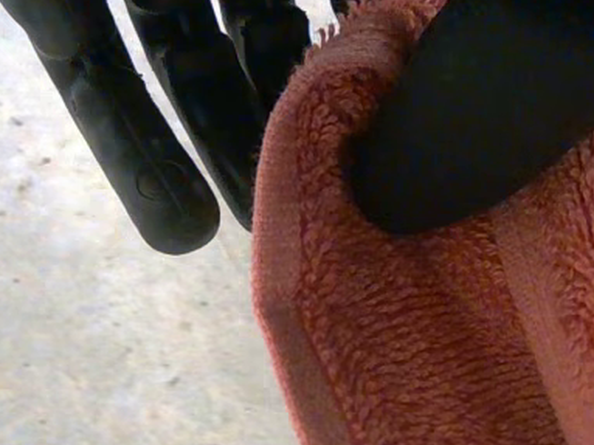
- What's the camera's distance to the point at (264, 388)?
- 26.1 inches.
- Measure the point at (16, 182) to the point at (65, 290), straight line.
- 5.7 inches.
- how far away is the point at (217, 320) from the camera in this shot
- 27.0 inches.
- What's the length of the vector from the point at (86, 304) to the point at (264, 388)?
- 8.4 inches.
- Distance of the point at (86, 304) from the lens?
- 26.4 inches.
- Say the depth of the point at (19, 340).
- 25.4 inches.
- Tell me the distance between the camera and the point at (124, 349).
- 25.9 inches.
- please estimate depth for the point at (16, 182)
- 28.1 inches.
